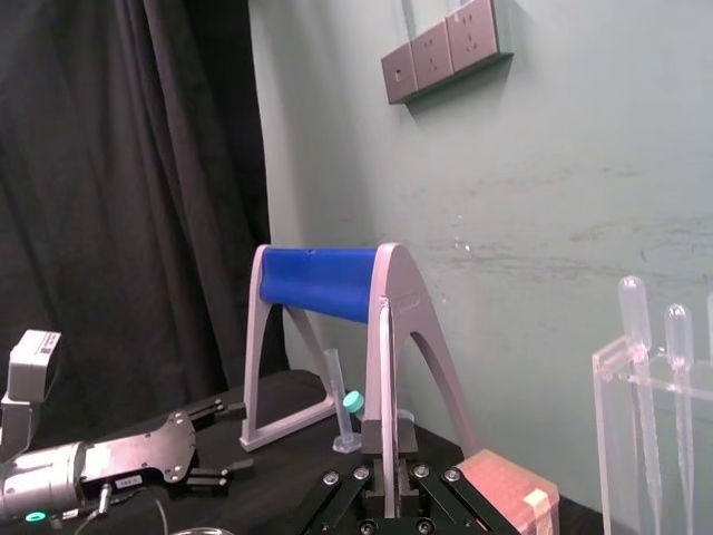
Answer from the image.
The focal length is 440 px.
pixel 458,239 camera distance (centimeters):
83.0
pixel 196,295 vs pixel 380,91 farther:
pixel 196,295
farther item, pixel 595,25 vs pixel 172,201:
pixel 172,201
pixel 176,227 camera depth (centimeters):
103.9
